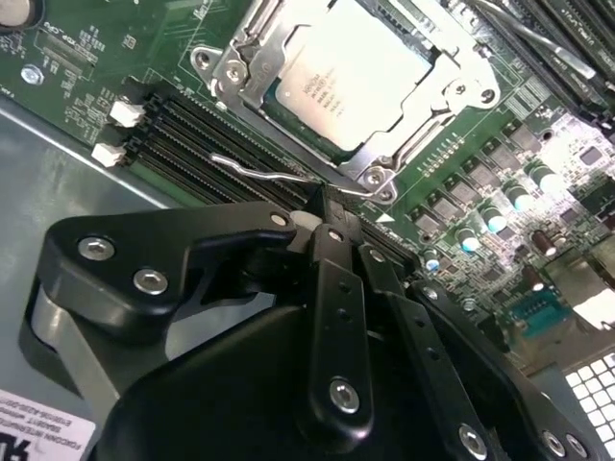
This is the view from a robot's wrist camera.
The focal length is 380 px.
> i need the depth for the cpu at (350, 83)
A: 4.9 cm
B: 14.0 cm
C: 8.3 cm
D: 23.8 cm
B
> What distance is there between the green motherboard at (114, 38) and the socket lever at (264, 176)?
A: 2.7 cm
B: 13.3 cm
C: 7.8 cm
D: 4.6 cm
C
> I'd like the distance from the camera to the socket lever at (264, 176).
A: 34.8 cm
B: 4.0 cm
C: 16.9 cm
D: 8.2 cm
C
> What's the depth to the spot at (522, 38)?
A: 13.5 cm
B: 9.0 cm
A
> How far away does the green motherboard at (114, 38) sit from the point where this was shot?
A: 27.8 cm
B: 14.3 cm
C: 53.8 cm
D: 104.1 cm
B
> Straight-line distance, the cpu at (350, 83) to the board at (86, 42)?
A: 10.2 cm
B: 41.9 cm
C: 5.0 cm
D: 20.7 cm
A
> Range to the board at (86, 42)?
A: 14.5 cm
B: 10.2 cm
A
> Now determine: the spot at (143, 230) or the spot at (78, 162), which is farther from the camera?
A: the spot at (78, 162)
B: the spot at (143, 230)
A
